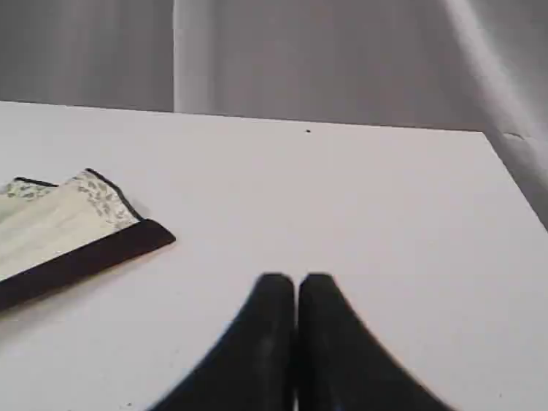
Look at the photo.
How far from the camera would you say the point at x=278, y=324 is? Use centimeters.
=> 9.5 cm.
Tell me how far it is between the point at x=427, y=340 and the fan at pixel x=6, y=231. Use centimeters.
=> 29.6 cm.
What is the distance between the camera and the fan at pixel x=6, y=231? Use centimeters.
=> 47.6 cm.
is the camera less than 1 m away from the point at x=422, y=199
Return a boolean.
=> True
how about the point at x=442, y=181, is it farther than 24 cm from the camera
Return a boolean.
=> True
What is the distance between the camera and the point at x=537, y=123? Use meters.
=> 1.504 m.
